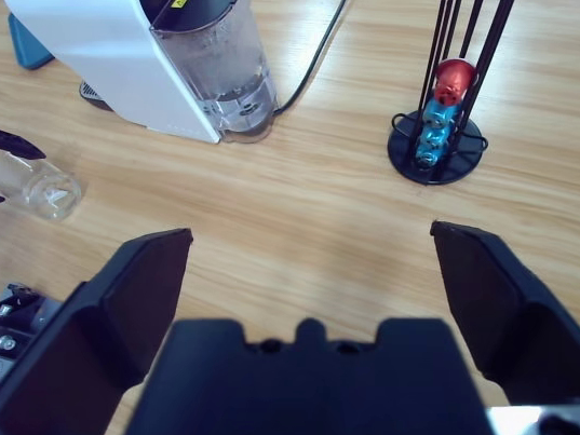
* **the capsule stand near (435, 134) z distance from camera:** 12.7 in
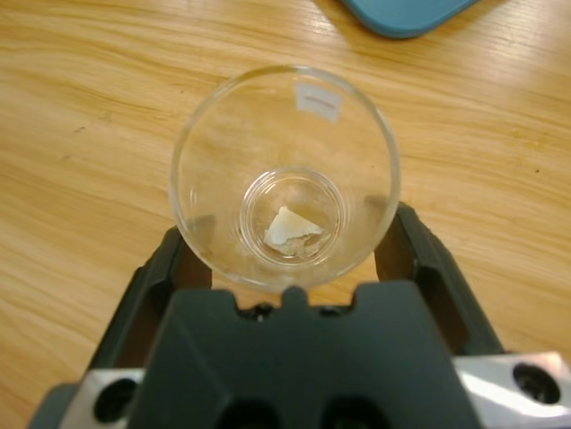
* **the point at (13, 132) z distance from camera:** 8.4 in
